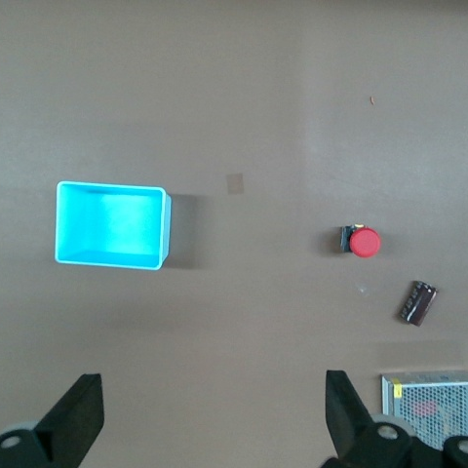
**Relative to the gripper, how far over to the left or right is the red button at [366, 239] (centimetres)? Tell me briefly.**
16.9 centimetres right.

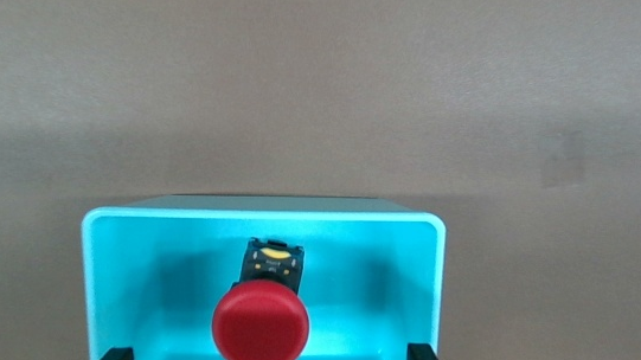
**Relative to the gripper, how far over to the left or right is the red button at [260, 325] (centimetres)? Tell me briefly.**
0.6 centimetres left.

